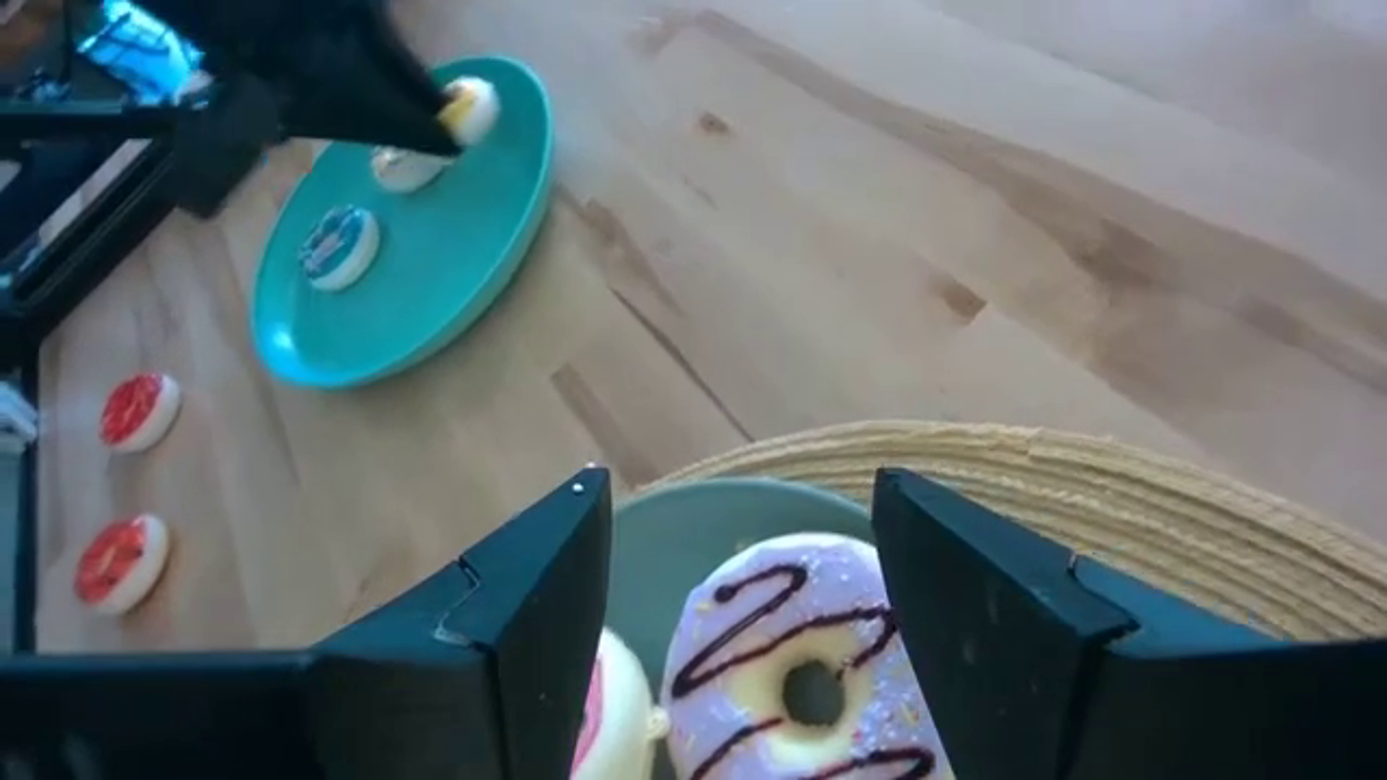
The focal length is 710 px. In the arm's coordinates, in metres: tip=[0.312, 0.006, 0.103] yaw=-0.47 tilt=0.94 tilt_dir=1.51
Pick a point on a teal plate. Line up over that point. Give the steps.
Teal plate: at (343, 336)
Spot straight below the gripper: (922, 617)
Offset right in the image ≈ -0.265 m
Offset up in the image ≈ 0.156 m
Image right, in the arm's axes = (cos(yaw), sin(yaw)) = (cos(-0.47), sin(-0.47)) = (0.892, -0.453)
Image up, in the arm's axes = (-sin(yaw), cos(yaw)) = (0.453, 0.892)
Move = offset right · image right + offset up · image up = -0.265 · (0.892, -0.453) + 0.156 · (0.453, 0.892) = (-0.166, 0.259) m
Goal = tip + move = (0.312, 0.006) + (-0.166, 0.259) = (0.146, 0.265) m
Length of the move = √((-0.166)² + 0.259²) = 0.308 m
Lined up before moving (within 0.02 m)? 0.308 ≥ 0.02, so no
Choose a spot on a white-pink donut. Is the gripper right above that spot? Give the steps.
White-pink donut: at (787, 609)
Spot straight below the gripper: (922, 617)
Offset right in the image ≈ -0.026 m
Offset up in the image ≈ -0.001 m
Image right, in the arm's axes = (cos(yaw), sin(yaw)) = (cos(-0.47), sin(-0.47)) = (0.892, -0.453)
Image up, in the arm's axes = (-sin(yaw), cos(yaw)) = (0.453, 0.892)
Move = offset right · image right + offset up · image up = -0.026 · (0.892, -0.453) + (-0.001) · (0.453, 0.892) = (-0.024, 0.011) m
Goal = tip + move = (0.312, 0.006) + (-0.024, 0.011) = (0.288, 0.017) m
Length of the move = √((-0.024)² + 0.011²) = 0.026 m
Lined up (within 0.02 m)? 0.026 ≥ 0.02, so no
